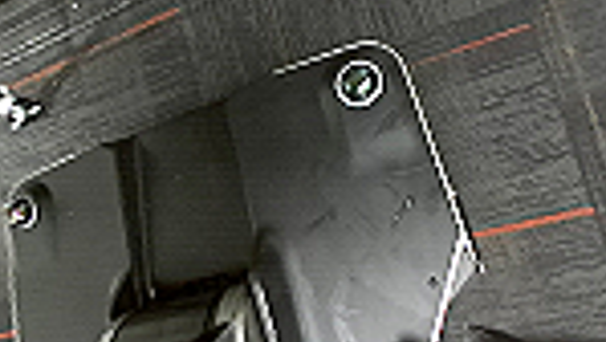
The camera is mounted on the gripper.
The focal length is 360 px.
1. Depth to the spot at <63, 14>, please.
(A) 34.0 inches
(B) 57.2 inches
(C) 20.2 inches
A
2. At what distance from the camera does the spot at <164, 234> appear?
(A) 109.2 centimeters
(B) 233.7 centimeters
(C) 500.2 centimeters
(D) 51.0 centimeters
D
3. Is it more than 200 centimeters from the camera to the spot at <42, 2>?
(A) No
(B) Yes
A
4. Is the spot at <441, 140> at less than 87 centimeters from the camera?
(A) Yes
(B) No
A
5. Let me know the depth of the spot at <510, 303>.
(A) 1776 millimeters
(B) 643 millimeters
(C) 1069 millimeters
B
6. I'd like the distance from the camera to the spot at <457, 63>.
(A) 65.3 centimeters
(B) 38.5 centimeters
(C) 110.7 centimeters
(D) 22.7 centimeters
A
